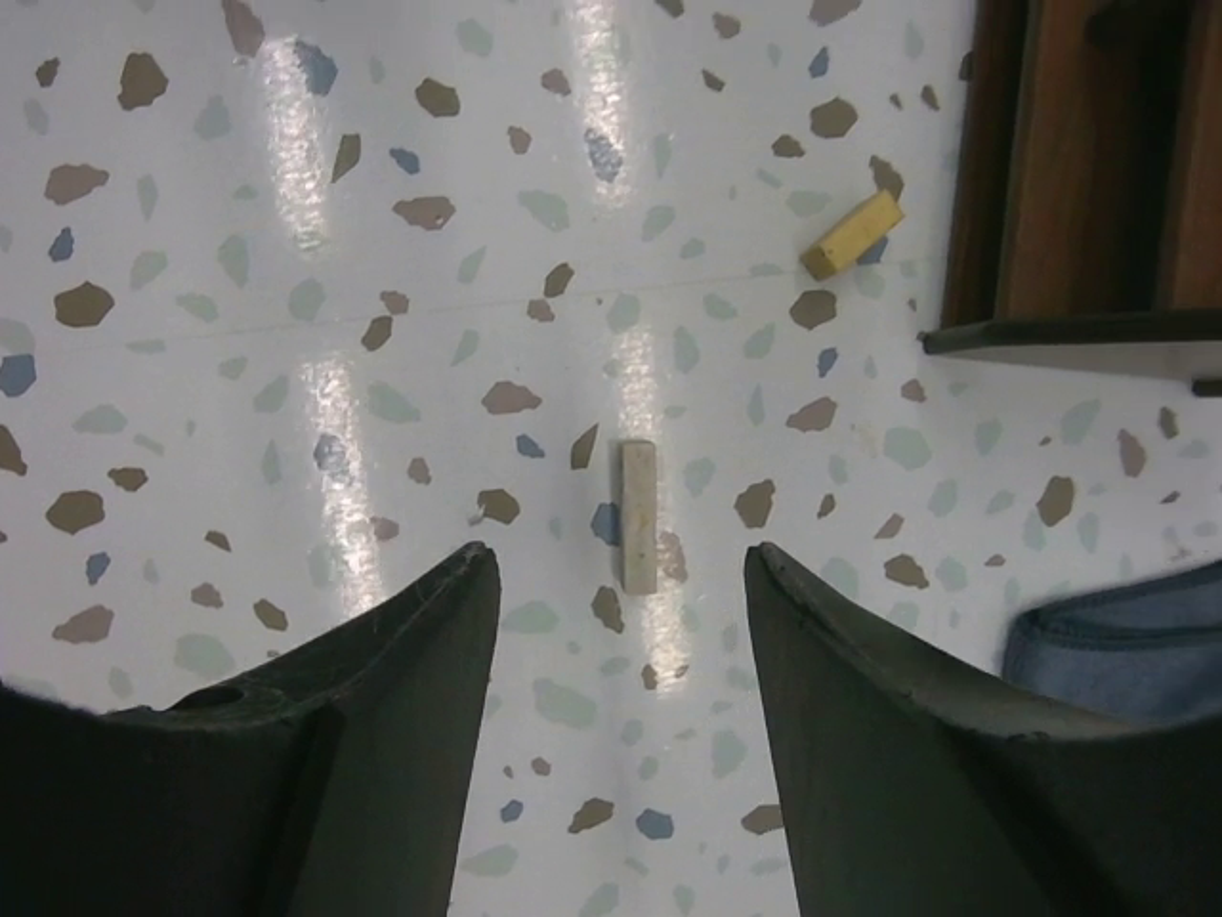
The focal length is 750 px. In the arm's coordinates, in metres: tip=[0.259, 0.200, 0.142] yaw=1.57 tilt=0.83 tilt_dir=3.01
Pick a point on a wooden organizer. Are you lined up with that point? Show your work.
Wooden organizer: at (1089, 201)
Going straight down, the gripper lands at: (573, 498)
Error right in the picture: about 0.168 m
Error up in the picture: about 0.101 m
Picture right, in the arm's axes = (cos(yaw), sin(yaw)) = (cos(1.57), sin(1.57)) = (0.001, 1.000)
Picture up, in the arm's axes = (-sin(yaw), cos(yaw)) = (-1.000, 0.001)
Move = error right * picture right + error up * picture up = 0.168 * (0.001, 1.000) + 0.101 * (-1.000, 0.001) = (-0.101, 0.168) m
New position = tip + move = (0.259, 0.200) + (-0.101, 0.168) = (0.158, 0.368) m
Distance to move = sqrt((-0.101)^2 + 0.168^2) = 0.196 m
Lined up (within 0.02 m)? 0.196 >= 0.02, so no
